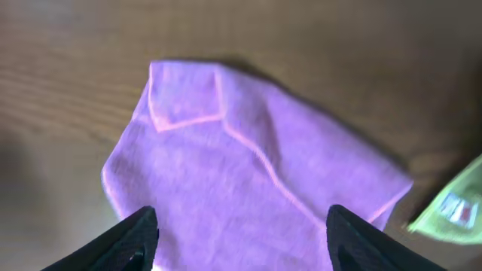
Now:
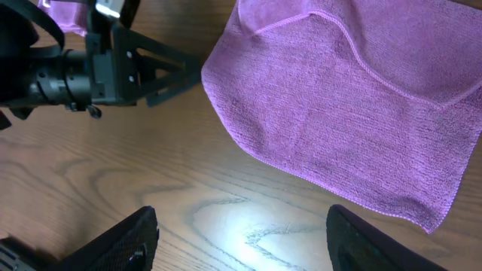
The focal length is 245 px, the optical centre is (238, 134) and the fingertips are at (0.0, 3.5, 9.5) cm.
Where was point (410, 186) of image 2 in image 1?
out of view
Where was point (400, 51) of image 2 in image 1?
[311, 172]
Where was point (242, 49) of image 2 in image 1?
[153, 143]
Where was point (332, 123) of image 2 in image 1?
[249, 237]
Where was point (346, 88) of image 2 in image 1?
[262, 202]
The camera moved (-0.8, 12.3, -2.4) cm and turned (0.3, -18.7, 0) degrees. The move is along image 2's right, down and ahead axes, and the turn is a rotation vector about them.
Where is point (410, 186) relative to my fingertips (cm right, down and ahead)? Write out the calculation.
Match in image 1: out of view, so can't triangulate
Depth by eye ~ 23.0 cm
Right of the camera ~ 16.3 cm
Down from the camera ~ 4.9 cm
From the fingertips = (right, down, depth) - fingertips = (16.3, 4.9, 23.0) - (0.0, 3.5, 9.5) = (16.3, 1.4, 13.5) cm
Between the fingers? no
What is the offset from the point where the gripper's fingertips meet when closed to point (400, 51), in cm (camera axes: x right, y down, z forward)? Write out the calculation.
Match in image 1: (311, 172)
Lens distortion: small
Corrected for the turn = (311, 172) rotated by (-0.3, 18.7, 0) degrees = (412, 180)
Shift in y = 180 - 51 = 129 px
Pixels from centre = 180 - 134 = 46 px
Depth = (focal length * move down - pixels from centre * move ahead) / shift = (245 * 12.3 - 46 * (-2.4)) / 129 = (3013.5 - (-110.4)) / 129 = 3123.9 / 129 = 24.2 cm
Right of the camera = (x - centre x) * depth / focal length = (400 - 238) * 24.2 / 245 = 16.0 cm
Down from the camera = (y - centre y) * depth / focal length = (51 - 134) * 24.2 / 245 = -8.2 cm
From the fingertips = (right, down, depth) - fingertips = (16.0, -8.2, 24.2) - (0.0, 3.5, 9.5) = (16.0, -11.7, 14.7) cm
Between the fingers? no
